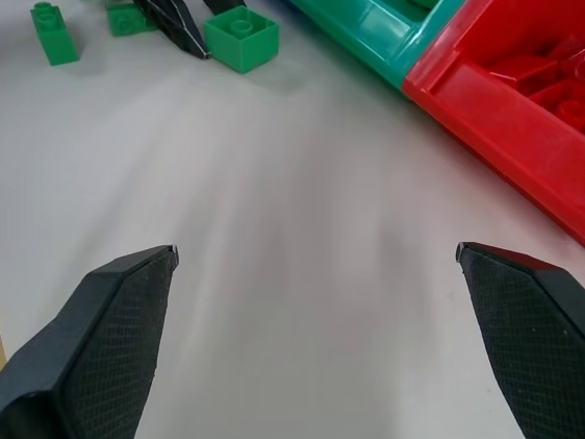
The camera is separated from pixel 583,375 by 0.06 m.
The Euclidean distance from pixel 438,226 to pixel 435,337 measures 0.05 m.
Of the two, pixel 435,337 and pixel 242,161, the farther is pixel 242,161.
Looking at pixel 438,226 and pixel 426,361, the one further back is pixel 438,226.
The camera is separated from pixel 78,269 by 0.16 m.
Seen from the camera, pixel 137,214 lies at a depth of 0.18 m.
